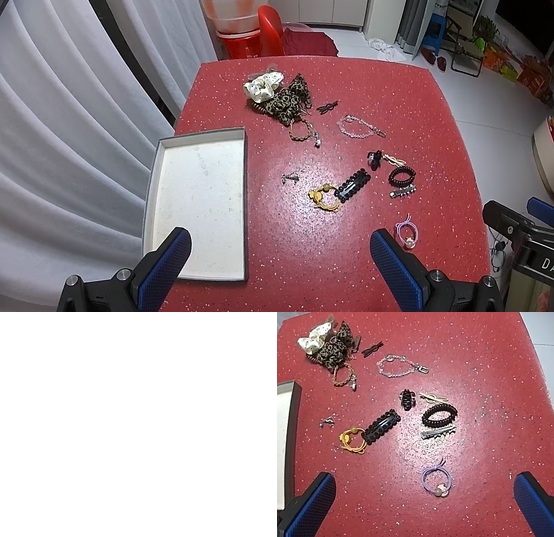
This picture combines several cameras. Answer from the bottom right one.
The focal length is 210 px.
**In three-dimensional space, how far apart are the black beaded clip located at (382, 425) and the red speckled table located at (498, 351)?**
305 millimetres

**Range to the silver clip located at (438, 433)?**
384 millimetres

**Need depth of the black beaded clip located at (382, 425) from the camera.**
398 millimetres

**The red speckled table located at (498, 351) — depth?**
436 millimetres

